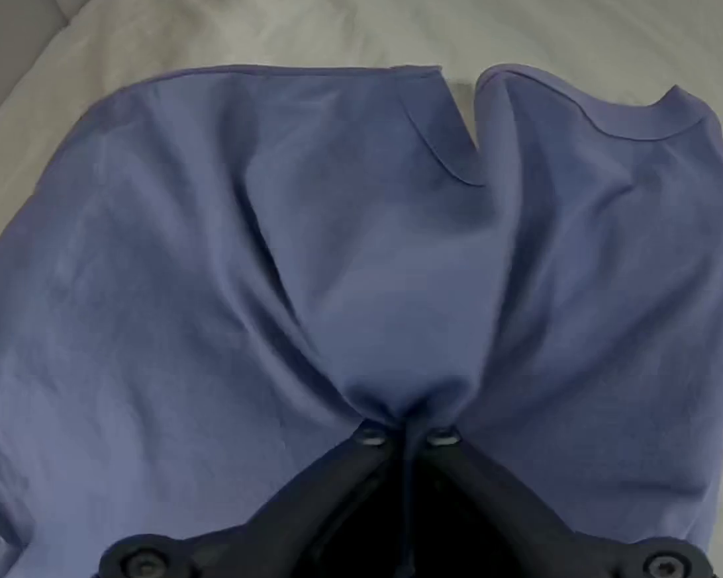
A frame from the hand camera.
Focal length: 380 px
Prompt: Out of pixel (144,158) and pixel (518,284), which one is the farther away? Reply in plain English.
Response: Pixel (144,158).

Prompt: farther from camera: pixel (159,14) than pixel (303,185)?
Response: Yep.

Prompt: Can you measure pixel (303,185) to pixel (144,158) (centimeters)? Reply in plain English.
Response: I'd say 8.7 centimeters.

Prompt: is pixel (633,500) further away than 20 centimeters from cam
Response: Nope.

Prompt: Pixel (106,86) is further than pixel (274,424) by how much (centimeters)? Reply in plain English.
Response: I'd say 4.1 centimeters.

